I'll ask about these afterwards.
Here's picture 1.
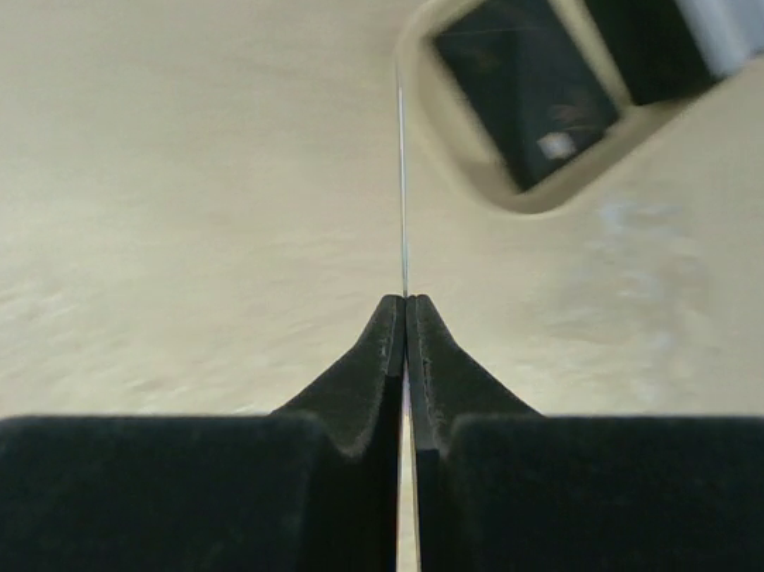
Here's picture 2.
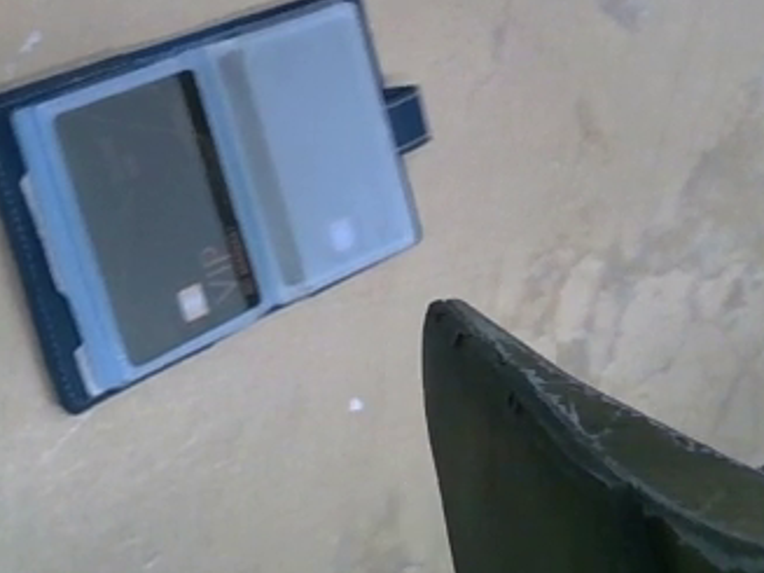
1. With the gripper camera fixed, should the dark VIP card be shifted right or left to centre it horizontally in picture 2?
right
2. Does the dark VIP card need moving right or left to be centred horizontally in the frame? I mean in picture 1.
left
